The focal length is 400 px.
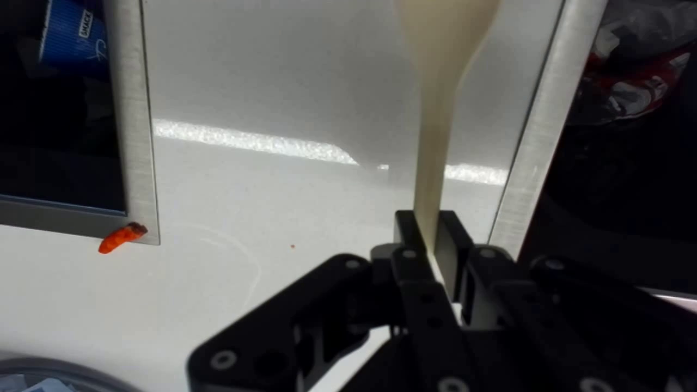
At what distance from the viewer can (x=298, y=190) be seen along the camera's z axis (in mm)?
208

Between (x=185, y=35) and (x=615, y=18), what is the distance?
0.47m

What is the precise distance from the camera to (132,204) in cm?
21.6

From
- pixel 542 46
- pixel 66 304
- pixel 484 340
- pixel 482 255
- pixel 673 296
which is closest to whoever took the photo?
pixel 484 340

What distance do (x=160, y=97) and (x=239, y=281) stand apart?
0.358 feet

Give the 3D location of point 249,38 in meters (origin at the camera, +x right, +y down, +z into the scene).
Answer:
(-0.046, -0.072, 0.180)

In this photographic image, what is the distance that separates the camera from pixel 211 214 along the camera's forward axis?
21.7 cm

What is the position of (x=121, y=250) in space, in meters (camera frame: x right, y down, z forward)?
(-0.133, 0.030, 0.230)

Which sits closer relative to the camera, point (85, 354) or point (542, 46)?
point (542, 46)

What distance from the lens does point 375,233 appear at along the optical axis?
8.46 inches

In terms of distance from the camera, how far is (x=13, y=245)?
0.24 metres

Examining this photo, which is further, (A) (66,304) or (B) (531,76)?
(A) (66,304)

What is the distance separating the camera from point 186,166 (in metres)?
0.21

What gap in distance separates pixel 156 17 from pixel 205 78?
33 millimetres

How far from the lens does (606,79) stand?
42.8 cm

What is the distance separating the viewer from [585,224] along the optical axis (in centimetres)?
51.5

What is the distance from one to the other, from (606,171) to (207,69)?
0.53m

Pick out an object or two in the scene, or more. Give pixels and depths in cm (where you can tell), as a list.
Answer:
- corn snack [121, 238]: 21.7 cm
- spoon [435, 120]
